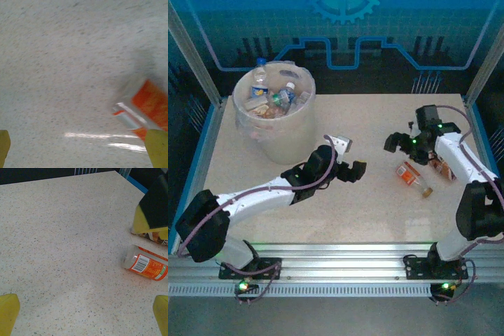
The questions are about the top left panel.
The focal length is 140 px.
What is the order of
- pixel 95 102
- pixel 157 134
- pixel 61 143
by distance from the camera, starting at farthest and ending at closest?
pixel 61 143 → pixel 95 102 → pixel 157 134

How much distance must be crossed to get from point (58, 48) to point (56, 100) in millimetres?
93

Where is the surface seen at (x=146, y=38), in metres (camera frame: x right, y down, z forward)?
(0.080, -0.059, 0.183)

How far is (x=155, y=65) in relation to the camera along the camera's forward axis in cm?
18.5

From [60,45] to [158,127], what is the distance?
7.13 inches

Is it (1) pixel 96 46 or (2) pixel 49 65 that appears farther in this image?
(2) pixel 49 65

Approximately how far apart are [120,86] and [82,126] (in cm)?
9.6

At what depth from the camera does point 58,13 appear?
8.66 inches

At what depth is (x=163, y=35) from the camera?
0.578 ft

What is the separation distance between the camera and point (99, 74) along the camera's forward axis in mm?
213

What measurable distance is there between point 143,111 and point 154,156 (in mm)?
59

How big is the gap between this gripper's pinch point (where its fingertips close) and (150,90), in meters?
0.092

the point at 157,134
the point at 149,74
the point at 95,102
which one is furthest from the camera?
the point at 95,102

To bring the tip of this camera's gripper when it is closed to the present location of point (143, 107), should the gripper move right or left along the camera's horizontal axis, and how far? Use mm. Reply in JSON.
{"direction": "right", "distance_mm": 64}

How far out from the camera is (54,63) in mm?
238

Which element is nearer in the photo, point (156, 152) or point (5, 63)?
point (156, 152)

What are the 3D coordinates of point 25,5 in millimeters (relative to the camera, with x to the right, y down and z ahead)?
(-105, -141, 240)

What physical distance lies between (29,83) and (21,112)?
7.4cm

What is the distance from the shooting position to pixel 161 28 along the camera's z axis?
17.6 cm

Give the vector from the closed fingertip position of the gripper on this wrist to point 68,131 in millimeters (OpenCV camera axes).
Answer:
(-24, 52, 159)

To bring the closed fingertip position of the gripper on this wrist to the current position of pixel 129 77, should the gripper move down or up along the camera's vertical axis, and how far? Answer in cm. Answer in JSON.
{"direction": "up", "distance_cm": 4.4}

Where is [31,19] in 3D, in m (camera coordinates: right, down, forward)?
(-0.094, -0.116, 0.240)

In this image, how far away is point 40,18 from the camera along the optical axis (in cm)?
23.3

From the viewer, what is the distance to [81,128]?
0.790ft

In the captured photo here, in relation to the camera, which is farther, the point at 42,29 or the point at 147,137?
the point at 42,29

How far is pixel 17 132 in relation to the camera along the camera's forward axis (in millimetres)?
305

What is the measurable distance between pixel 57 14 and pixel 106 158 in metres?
0.254
